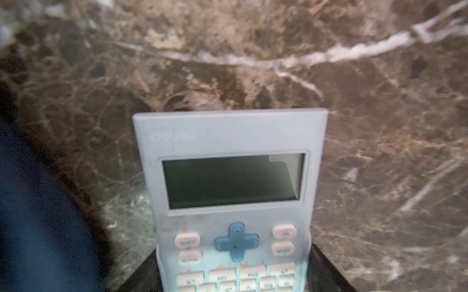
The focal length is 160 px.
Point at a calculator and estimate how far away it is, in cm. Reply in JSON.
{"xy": [231, 233], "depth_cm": 7.1}
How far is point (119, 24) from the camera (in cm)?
6.7
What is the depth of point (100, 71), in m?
0.071
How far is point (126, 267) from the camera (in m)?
0.105
